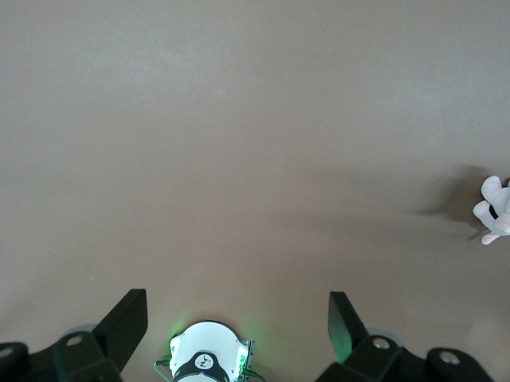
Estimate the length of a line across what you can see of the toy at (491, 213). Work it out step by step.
Real size ≈ 13.4 cm
Endpoints: (491, 176), (491, 242)
Size in pixels = 242 - 176 = 66 px
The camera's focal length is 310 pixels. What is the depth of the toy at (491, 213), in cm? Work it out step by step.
Distance from the camera = focal length × real size / size in pixels = 310 × 13.4 / 66 = 62.9 cm
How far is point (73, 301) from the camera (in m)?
0.71
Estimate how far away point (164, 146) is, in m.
0.61
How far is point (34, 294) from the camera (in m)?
0.71
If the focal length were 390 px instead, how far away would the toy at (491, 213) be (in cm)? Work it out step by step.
Distance from the camera = focal length × real size / size in pixels = 390 × 13.4 / 66 = 79.2 cm
